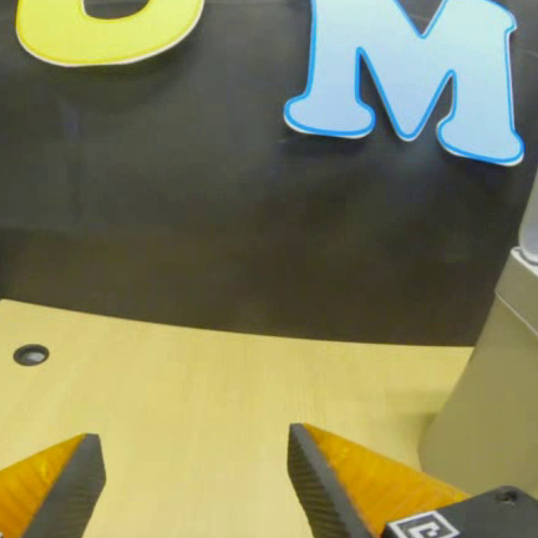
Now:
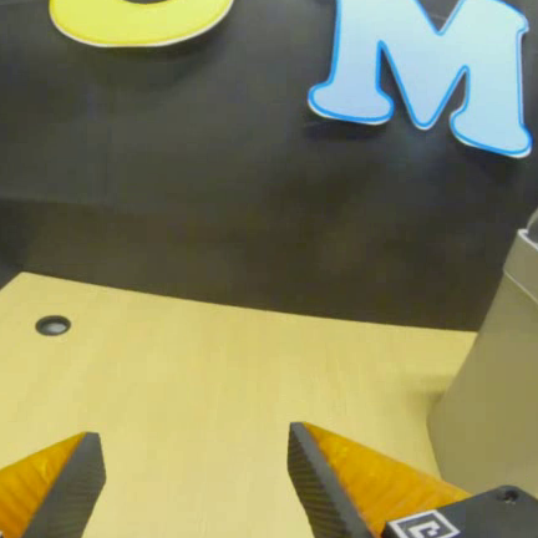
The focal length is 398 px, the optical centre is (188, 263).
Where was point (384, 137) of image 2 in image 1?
[366, 151]
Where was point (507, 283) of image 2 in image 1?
[500, 303]
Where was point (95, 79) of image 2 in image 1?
[64, 99]
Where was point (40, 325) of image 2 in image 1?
[19, 354]
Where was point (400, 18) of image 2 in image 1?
[380, 21]
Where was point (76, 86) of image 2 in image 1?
[45, 108]
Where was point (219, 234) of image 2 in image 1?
[198, 258]
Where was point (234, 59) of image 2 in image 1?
[207, 73]
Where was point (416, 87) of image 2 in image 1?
[399, 96]
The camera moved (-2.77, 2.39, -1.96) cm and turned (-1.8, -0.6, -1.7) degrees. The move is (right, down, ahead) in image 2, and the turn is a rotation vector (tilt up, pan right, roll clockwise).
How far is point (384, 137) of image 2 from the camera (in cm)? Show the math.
Match in image 1: (366, 151)
Lens distortion: too large to triangulate
Estimated depth ≈ 51.4 cm
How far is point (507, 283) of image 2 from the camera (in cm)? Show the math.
Match in image 1: (500, 303)
Lens distortion: too large to triangulate
Estimated depth ≈ 33.6 cm
